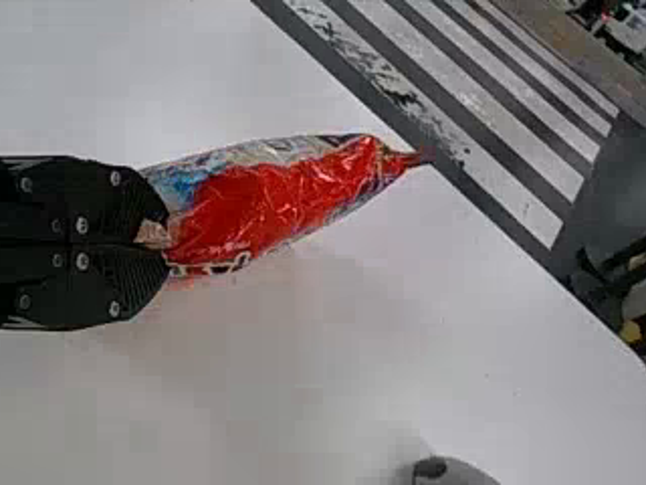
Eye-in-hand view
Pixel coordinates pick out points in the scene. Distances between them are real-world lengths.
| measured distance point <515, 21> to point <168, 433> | 21 feet |
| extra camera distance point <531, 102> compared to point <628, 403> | 11 feet |
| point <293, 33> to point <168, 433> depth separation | 7 feet |
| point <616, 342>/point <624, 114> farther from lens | Point <624, 114> |
